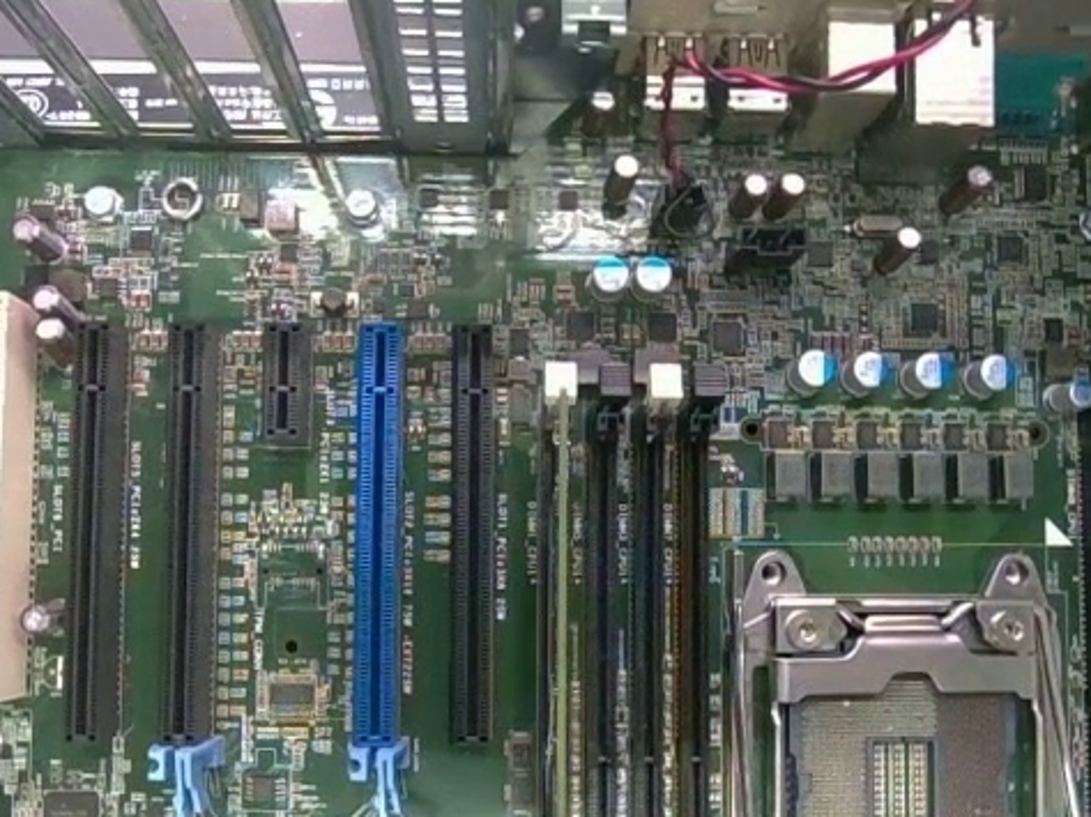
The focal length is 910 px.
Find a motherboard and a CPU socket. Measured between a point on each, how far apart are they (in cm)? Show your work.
Motherboard: at (383, 514), depth ≈ 20.0 cm
CPU socket: at (898, 751), depth ≈ 20.2 cm
Gap in the image plane ≈ 12.6 cm
Depth gap = 20.2 - 20.0 = 0.2 cm
Distance = √(gap in the image plane² + depth gap²) = √(12.6² + 0.2²) = 12.6 cm
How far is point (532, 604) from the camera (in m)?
0.204
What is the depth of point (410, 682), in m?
0.202
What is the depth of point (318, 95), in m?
0.187
